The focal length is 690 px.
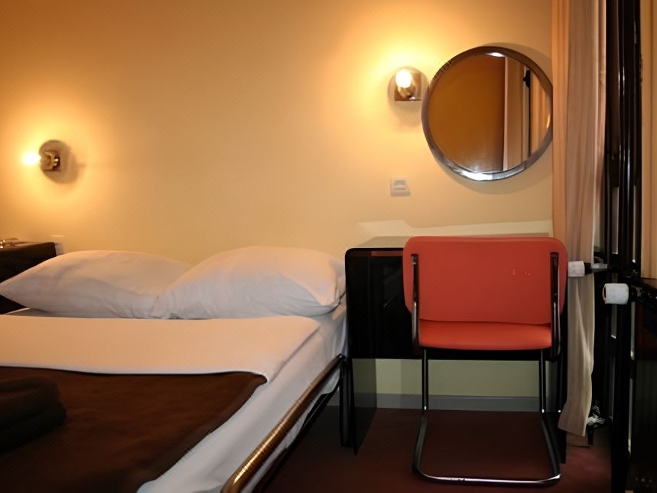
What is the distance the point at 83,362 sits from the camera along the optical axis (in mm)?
2176

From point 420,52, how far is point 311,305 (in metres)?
1.34

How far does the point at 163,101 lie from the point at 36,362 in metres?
1.71

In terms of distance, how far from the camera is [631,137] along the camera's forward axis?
1935 mm

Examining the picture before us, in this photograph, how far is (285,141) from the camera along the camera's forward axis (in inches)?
135

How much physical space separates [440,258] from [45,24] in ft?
8.05

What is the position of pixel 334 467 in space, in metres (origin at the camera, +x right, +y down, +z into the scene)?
(0.02, 0.87, 2.74)

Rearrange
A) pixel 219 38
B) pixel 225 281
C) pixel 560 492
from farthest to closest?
1. pixel 219 38
2. pixel 225 281
3. pixel 560 492

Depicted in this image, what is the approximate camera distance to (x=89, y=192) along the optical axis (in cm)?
365

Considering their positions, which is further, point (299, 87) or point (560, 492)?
point (299, 87)

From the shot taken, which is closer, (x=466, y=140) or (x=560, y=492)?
(x=560, y=492)

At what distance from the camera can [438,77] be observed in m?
3.21

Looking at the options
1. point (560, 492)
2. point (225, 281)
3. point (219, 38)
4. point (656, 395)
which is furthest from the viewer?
point (219, 38)

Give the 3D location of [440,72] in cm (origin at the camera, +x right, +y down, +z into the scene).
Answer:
(52, -80, 320)

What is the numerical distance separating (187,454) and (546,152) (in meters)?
2.29

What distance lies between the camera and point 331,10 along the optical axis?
3315 millimetres

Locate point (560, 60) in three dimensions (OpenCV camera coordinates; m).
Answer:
(0.88, -0.70, 2.62)

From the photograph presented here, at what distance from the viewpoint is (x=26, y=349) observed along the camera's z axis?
2345 mm

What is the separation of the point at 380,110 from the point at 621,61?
4.67 ft

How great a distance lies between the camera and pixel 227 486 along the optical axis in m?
1.49

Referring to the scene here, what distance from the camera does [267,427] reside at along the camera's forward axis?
6.23ft

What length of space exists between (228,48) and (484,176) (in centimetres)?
140

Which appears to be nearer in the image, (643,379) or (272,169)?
(643,379)
